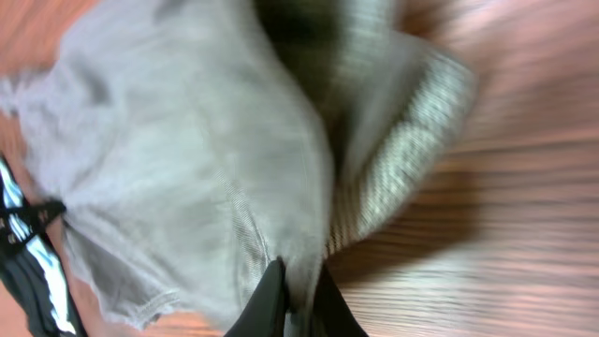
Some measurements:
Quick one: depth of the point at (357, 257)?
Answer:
The camera is 0.206 m from the point at (357, 257).
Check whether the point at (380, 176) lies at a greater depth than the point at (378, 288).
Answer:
no
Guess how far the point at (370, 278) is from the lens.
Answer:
About 0.207 m.
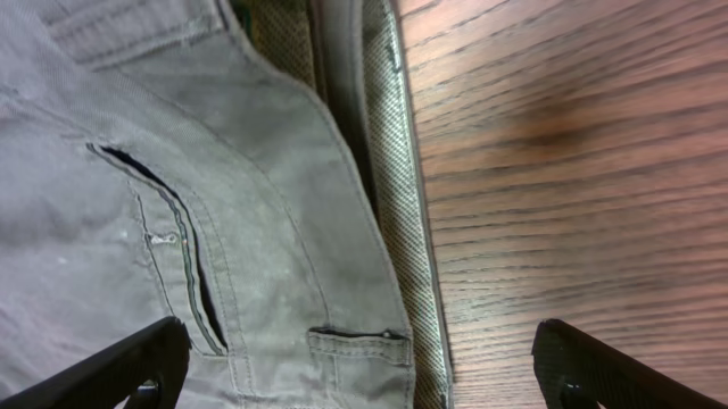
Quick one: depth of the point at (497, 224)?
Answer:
The camera is 0.149 m from the point at (497, 224).
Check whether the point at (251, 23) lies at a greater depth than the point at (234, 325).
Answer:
no
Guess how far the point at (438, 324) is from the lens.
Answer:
About 0.172 m.
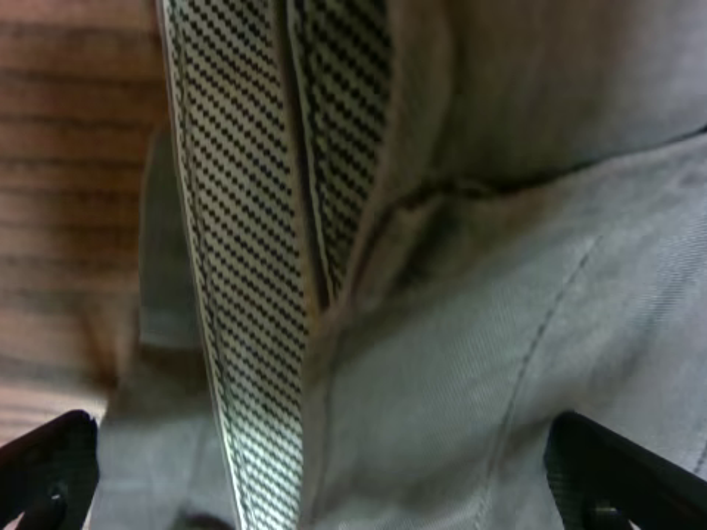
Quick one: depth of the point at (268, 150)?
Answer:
The camera is 0.089 m from the point at (268, 150).
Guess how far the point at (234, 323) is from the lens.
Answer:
About 0.098 m.
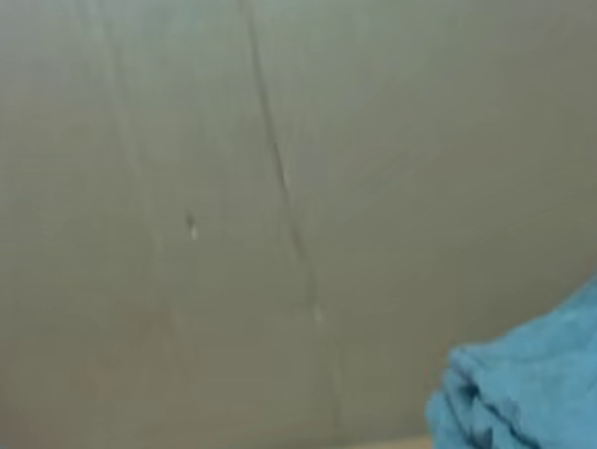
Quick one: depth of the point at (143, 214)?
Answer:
The camera is 0.661 m from the point at (143, 214).
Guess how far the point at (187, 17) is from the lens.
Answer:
About 0.623 m.
